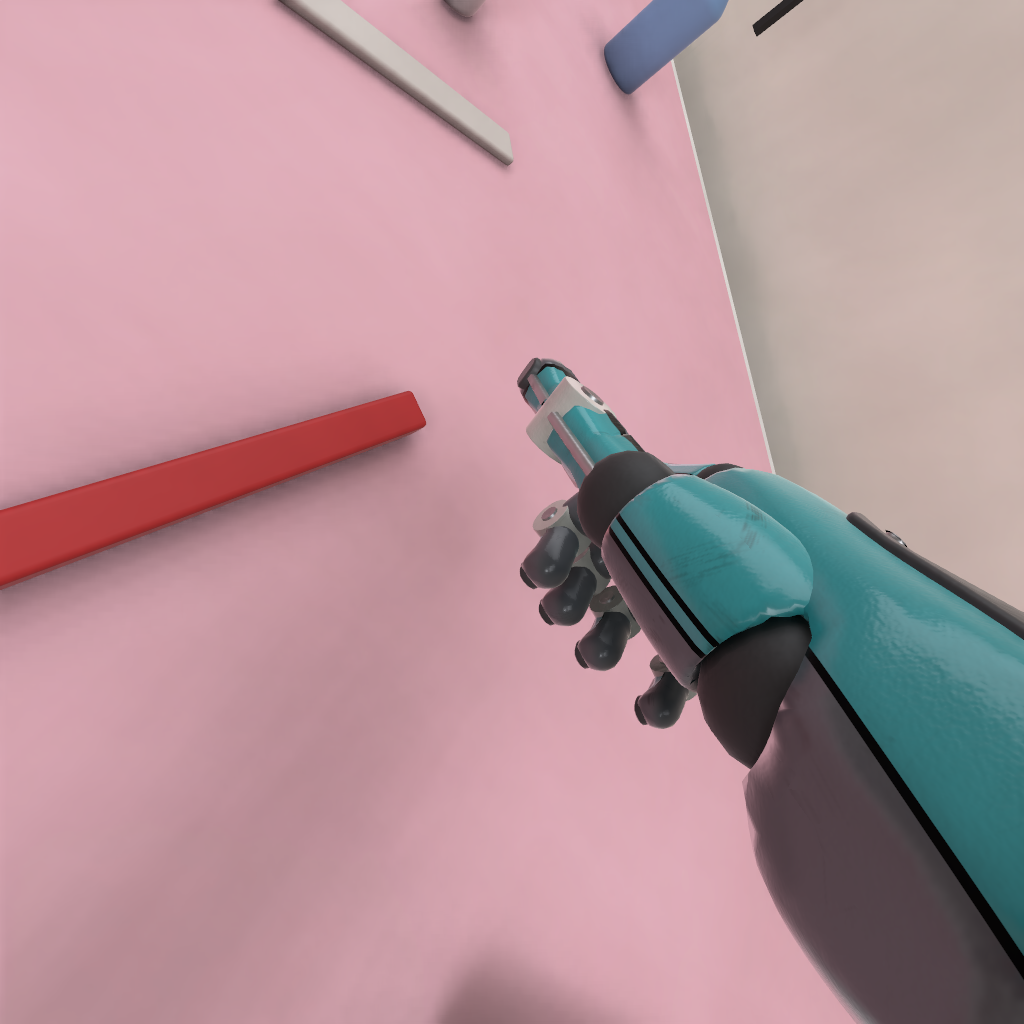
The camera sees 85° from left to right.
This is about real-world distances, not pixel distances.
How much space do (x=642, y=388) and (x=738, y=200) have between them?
46.2 cm

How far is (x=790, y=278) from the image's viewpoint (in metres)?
0.640

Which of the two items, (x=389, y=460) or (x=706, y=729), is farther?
(x=706, y=729)

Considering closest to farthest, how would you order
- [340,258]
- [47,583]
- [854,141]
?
[47,583], [340,258], [854,141]

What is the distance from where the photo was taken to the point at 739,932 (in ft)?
1.022

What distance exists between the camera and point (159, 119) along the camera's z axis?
0.574 ft

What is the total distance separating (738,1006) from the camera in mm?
294

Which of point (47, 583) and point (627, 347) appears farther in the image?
point (627, 347)

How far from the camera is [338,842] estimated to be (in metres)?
0.163

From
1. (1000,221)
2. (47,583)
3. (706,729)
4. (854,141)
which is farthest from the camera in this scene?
(854,141)

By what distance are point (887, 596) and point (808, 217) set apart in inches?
29.04

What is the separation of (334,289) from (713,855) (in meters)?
0.346

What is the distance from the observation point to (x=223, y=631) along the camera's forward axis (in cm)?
15.4

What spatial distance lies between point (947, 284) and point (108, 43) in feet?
2.196

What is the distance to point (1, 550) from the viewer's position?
11.5 cm

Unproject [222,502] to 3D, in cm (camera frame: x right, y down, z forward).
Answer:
(-7.9, -0.3, 15.1)

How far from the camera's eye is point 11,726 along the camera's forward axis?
11.9 centimetres

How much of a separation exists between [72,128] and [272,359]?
0.078 m

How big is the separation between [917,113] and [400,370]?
667mm

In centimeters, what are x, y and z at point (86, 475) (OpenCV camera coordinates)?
(-10.7, -0.9, 13.9)

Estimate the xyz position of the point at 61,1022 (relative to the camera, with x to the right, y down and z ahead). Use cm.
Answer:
(-9.3, 10.5, 11.4)

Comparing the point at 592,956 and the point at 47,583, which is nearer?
the point at 47,583

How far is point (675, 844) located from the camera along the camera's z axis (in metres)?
0.287
